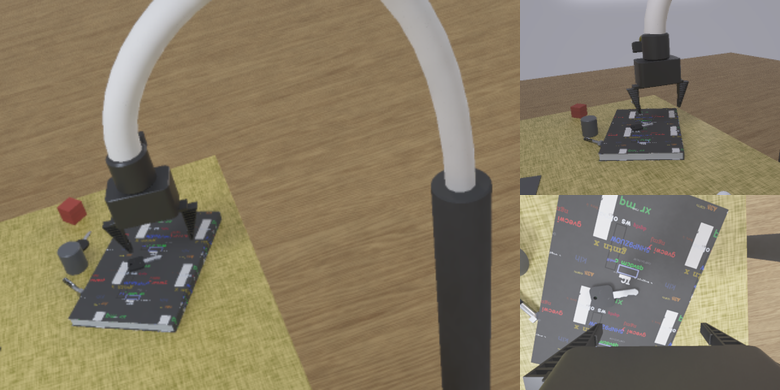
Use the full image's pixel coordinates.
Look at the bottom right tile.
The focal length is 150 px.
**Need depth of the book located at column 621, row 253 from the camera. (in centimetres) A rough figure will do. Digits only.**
15

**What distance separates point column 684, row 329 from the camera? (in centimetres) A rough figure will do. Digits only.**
21

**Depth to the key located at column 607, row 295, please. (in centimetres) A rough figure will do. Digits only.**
16

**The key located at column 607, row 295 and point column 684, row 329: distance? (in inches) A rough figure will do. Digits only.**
4

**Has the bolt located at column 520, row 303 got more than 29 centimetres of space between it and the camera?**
nope

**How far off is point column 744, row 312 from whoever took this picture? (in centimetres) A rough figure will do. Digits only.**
21

